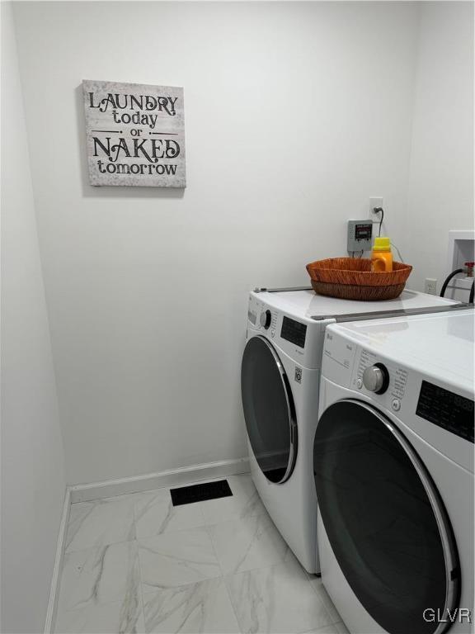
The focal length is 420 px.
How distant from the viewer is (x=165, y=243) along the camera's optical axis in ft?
5.87

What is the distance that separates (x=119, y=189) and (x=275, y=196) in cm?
66

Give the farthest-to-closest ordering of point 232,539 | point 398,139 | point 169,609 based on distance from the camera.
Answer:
point 398,139 → point 232,539 → point 169,609

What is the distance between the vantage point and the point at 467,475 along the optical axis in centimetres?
72

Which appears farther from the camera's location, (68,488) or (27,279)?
(68,488)

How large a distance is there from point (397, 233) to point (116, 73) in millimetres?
1427

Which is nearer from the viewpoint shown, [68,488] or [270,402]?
[270,402]

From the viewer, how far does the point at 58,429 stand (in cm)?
178

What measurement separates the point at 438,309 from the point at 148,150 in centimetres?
123

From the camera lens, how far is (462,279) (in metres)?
1.70

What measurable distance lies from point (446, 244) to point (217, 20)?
1.31 metres

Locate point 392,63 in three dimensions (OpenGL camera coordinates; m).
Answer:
(0.70, 1.13, -1.89)

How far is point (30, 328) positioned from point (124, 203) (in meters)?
0.64

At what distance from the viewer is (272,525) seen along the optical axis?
5.65 ft

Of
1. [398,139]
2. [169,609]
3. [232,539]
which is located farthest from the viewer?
[398,139]

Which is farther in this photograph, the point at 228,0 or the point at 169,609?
the point at 228,0

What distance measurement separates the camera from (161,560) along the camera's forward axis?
156 cm

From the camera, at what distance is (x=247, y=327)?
1774mm

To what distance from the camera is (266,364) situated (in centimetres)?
154

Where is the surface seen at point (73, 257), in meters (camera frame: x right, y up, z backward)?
(-0.66, 0.24, -1.70)

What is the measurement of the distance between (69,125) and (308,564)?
1792mm

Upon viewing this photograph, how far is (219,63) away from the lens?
170 centimetres

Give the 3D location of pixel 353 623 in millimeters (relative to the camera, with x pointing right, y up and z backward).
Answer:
(325, -860, -1185)
